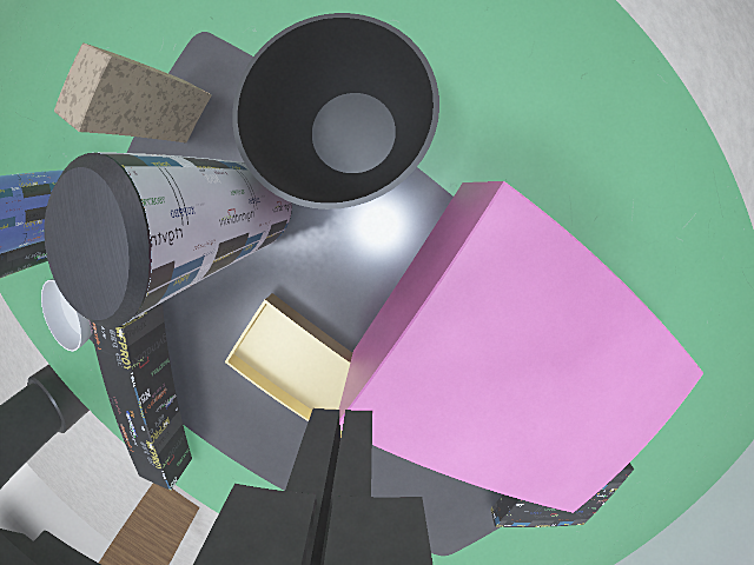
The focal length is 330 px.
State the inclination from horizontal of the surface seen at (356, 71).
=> 71 deg.
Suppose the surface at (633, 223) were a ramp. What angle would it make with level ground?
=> 0 deg.
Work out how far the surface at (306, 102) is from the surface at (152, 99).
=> 0.087 m.
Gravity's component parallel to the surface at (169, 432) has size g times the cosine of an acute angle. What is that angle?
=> 0 deg.
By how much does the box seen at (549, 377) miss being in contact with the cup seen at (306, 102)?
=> 0.029 m.
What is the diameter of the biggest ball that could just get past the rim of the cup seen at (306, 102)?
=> 0.077 m.
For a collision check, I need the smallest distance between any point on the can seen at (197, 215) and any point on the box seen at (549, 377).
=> 0.076 m.
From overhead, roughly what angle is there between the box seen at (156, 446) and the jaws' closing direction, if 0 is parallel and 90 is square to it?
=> 84 deg.
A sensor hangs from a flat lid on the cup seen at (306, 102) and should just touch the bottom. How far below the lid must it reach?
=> 0.069 m.
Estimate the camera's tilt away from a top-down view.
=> 17 deg.
